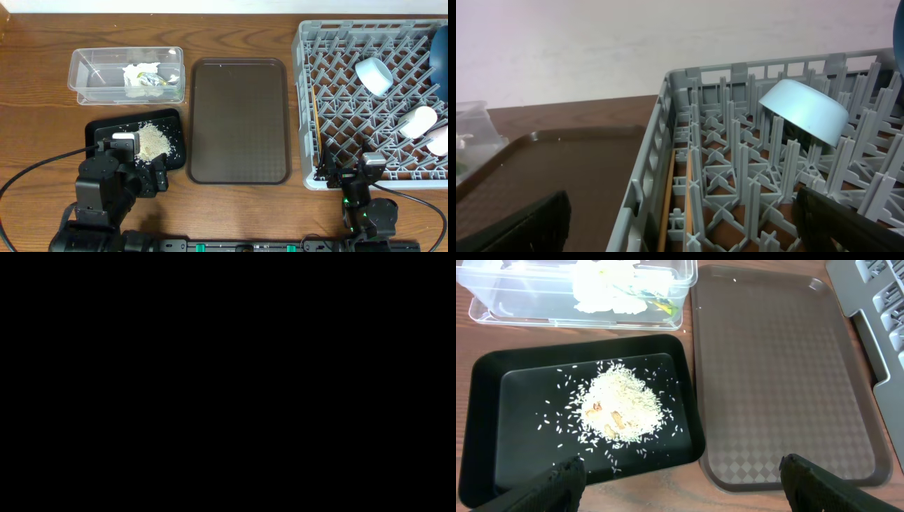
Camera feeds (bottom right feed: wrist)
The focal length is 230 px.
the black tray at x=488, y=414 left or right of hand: left
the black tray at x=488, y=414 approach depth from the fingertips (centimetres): 16.9
